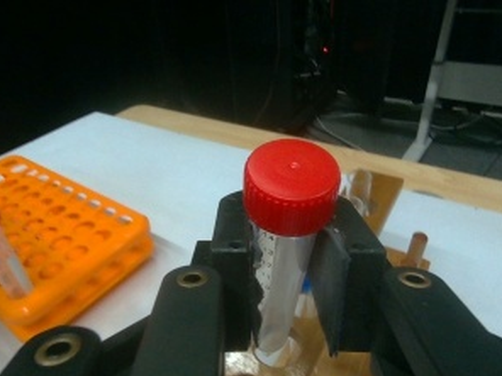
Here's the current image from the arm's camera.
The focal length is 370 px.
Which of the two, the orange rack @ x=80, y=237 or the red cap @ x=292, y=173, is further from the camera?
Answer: orange rack
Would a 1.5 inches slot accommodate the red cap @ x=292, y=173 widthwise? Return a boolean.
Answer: True
